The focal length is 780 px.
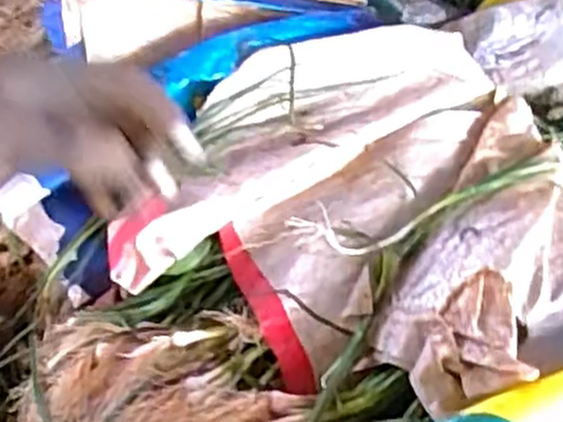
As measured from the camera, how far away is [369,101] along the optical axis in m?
0.85

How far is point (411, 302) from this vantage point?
25.57 inches

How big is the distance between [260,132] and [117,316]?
0.25 m

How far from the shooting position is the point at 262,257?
69.8 centimetres

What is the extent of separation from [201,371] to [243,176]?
0.686 feet

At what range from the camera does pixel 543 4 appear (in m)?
1.23

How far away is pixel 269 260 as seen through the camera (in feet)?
2.28

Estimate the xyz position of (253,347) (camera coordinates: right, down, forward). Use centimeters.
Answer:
(-2.3, 11.1, 63.8)

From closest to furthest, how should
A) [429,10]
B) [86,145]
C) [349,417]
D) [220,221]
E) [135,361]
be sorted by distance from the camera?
[86,145] < [349,417] < [135,361] < [220,221] < [429,10]

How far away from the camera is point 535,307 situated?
635 millimetres

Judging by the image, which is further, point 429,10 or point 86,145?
point 429,10

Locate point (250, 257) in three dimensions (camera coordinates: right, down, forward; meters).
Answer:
(-0.028, 0.041, 0.695)

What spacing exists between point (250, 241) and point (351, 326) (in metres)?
0.13

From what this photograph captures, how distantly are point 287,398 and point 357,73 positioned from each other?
416 millimetres

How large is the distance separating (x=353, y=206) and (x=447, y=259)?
0.369ft

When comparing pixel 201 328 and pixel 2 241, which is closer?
pixel 201 328

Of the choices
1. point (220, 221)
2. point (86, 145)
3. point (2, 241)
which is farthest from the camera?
point (2, 241)

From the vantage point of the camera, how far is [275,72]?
0.84 meters

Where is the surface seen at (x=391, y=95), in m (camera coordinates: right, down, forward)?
(0.123, -0.128, 0.866)

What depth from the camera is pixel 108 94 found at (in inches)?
14.55

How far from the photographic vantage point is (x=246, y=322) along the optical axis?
65.7 cm

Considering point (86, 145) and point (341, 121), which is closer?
point (86, 145)

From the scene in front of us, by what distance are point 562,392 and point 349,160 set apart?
0.34m
